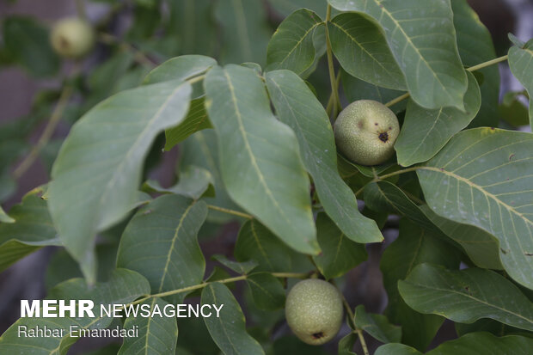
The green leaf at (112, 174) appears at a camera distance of 394 millimeters.
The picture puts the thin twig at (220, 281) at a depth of 522 millimeters.
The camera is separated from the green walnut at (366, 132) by 486 millimeters.
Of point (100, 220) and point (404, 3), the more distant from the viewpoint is point (404, 3).
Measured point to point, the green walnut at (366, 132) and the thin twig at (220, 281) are 142 millimeters apart.
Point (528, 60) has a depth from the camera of 483 millimeters.
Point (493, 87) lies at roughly 560 millimeters from the camera.
